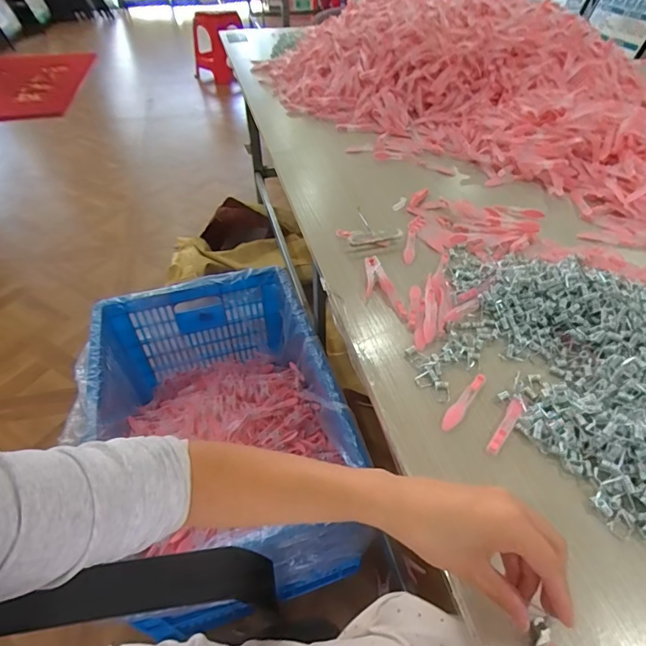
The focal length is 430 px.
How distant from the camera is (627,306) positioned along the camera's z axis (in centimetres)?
46.7

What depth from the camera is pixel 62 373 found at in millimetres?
1437

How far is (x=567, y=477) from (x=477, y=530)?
0.158 m

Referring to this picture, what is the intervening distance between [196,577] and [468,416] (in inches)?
12.41

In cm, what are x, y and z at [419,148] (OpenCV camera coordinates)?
(19.4, -35.0, 86.1)

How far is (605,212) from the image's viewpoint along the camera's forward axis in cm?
67.8

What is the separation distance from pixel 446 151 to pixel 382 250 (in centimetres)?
35.0

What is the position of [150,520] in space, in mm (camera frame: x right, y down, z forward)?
(-125, 143, 311)

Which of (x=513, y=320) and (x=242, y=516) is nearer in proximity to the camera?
(x=242, y=516)

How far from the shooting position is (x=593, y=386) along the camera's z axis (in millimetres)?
429

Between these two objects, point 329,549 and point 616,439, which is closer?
point 616,439

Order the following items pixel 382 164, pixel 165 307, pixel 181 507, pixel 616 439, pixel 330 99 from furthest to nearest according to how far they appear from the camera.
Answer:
pixel 165 307
pixel 330 99
pixel 382 164
pixel 616 439
pixel 181 507

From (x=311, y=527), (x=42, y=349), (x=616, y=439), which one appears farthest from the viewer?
(x=42, y=349)

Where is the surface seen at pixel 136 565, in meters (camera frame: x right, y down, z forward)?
(-0.188, 0.244, 0.433)

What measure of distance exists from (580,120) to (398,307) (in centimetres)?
54.4

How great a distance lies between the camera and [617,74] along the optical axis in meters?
0.948

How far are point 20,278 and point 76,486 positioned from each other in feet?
6.182

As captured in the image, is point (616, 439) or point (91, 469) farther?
point (616, 439)

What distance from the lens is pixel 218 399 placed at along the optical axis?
1.017 m

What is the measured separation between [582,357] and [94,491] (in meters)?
0.466

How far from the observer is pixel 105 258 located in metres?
1.892

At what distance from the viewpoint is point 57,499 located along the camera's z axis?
255mm

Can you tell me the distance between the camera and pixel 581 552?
34.5 centimetres
